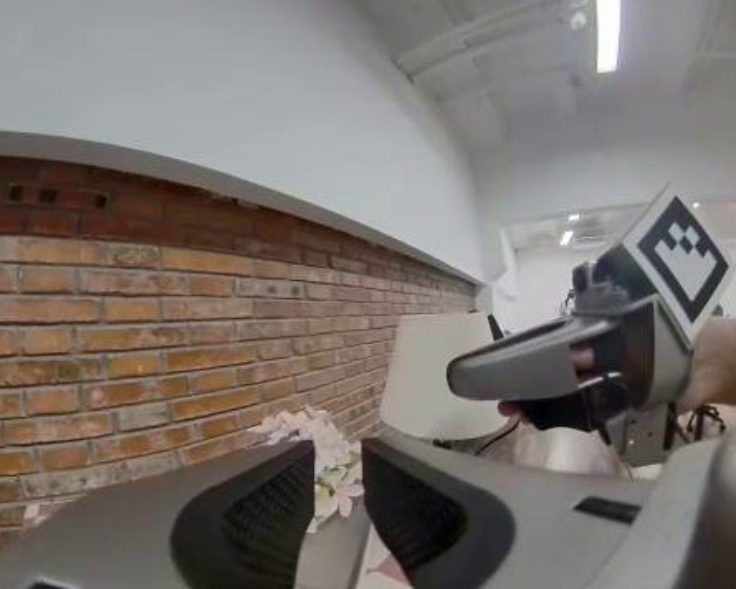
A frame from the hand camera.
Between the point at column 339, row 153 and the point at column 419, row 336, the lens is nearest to the point at column 419, row 336.
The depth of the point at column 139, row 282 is 0.378m.
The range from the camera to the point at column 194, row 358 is 0.456m.
